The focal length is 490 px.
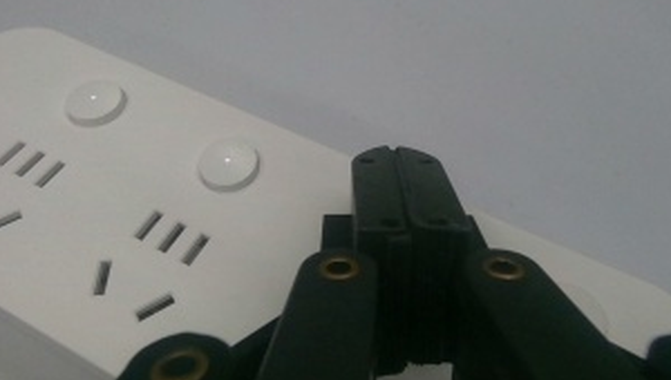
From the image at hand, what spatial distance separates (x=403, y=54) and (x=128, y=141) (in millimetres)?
111

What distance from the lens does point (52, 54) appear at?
0.437ft

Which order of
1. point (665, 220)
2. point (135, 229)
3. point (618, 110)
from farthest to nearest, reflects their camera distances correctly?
1. point (618, 110)
2. point (665, 220)
3. point (135, 229)

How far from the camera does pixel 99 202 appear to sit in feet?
0.362

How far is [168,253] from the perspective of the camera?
0.105 metres

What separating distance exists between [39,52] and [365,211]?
0.110m

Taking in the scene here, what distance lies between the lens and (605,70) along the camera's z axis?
189mm

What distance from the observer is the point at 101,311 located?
0.097 metres

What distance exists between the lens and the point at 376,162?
9.7 cm

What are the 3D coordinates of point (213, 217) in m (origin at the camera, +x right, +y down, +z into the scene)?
(-0.027, 0.006, 0.110)

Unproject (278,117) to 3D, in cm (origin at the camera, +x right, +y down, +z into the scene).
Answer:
(-2.0, -2.5, 16.7)

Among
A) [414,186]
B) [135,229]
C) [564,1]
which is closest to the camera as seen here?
[414,186]

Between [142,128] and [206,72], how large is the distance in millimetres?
61

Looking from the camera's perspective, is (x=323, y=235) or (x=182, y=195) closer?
(x=323, y=235)

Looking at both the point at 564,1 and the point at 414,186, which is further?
the point at 564,1

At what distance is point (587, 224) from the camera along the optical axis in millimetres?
151

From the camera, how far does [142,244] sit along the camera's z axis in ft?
0.346

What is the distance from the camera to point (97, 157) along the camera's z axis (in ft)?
0.382

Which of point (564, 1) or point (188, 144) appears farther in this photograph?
point (564, 1)

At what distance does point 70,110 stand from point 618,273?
0.136 metres

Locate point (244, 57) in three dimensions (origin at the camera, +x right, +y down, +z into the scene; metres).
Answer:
(-0.034, -0.051, 0.182)

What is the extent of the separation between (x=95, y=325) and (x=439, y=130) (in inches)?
4.70
